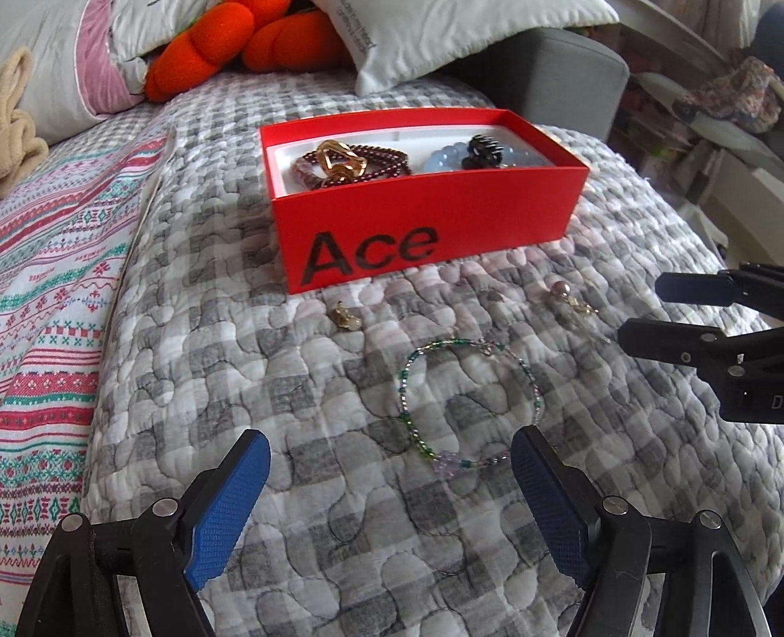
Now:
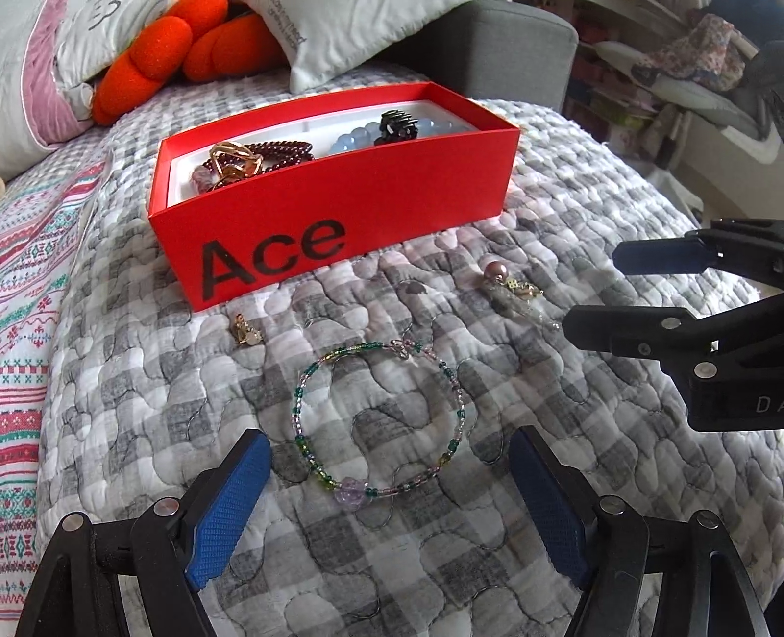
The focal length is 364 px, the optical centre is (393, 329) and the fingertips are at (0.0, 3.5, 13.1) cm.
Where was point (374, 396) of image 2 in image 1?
[463, 385]
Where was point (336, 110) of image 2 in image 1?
[424, 124]
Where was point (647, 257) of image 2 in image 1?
[683, 288]
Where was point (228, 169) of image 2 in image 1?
[337, 167]
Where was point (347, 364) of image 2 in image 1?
[440, 355]
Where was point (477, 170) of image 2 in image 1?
[550, 199]
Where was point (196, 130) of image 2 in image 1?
[289, 124]
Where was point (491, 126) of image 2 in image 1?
[566, 162]
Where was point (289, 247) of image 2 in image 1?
[389, 247]
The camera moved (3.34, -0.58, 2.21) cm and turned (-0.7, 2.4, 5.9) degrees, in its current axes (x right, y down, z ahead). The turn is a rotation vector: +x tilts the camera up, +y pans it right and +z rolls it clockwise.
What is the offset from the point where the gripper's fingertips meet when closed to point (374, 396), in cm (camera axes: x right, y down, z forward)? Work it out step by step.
Match in image 1: (463, 385)
Lens distortion: small
Corrected for the turn = (463, 385) rotated by (0.7, -2.4, -5.9) degrees = (452, 373)
Shift in x = 452 - 374 = 78 px
Pixels from centre = 452 - 393 = 59 px
Depth = (focal length · move right - pixels from centre · move ahead) / shift = (364 · 3.34 - 59 · 2.21) / 78 = (1215.76 - 130.39) / 78 = 1085.37 / 78 = 13.9 cm
Right of the camera = (x - centre x) · depth / focal length = (374 - 393) · 13.9 / 364 = -0.7 cm
Down from the camera = (y - centre y) · depth / focal length = (396 - 329) · 13.9 / 364 = 2.6 cm
Offset = (right, down, depth) - fingertips = (-0.7, 2.6, 13.9) - (0.0, 3.5, 13.1) = (-0.7, -0.9, 0.8) cm
Between the fingers? maybe
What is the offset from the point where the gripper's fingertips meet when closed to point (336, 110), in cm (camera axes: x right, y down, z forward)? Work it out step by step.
Match in image 1: (424, 124)
Lens distortion: too large to triangulate
Estimated depth ≈ 19.7 cm
Right of the camera ≈ -3.6 cm
Down from the camera ≈ -13.9 cm
Offset = (right, down, depth) - fingertips = (-3.6, -13.9, 19.7) - (0.0, 3.5, 13.1) = (-3.6, -17.4, 6.6) cm
Between the fingers? no
